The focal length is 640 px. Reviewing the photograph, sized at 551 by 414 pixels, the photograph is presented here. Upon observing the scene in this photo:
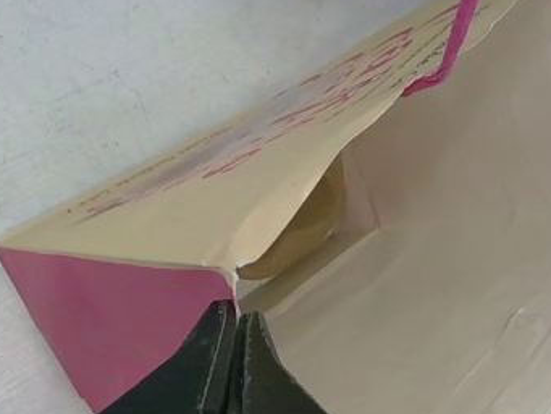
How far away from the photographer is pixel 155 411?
83mm

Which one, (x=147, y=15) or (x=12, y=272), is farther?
(x=147, y=15)

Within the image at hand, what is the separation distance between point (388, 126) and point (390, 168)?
0.088ft

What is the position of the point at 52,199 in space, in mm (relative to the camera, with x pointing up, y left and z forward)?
(4, 145, 410)

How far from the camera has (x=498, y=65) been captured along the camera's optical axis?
0.296 meters

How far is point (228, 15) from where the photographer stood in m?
0.503

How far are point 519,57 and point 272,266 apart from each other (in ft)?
0.696

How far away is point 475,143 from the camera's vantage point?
0.323m

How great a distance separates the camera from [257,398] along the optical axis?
0.290 ft

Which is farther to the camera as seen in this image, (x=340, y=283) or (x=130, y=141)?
(x=130, y=141)

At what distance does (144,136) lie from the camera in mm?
446

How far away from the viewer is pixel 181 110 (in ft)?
1.517

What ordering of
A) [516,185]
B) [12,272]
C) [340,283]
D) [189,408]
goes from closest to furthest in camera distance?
[189,408] < [516,185] < [12,272] < [340,283]

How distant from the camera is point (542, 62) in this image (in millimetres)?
277

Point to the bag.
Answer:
(504, 274)

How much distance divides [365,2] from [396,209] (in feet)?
0.772

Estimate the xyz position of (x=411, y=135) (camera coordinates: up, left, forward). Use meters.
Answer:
(0.040, -0.076, 0.361)
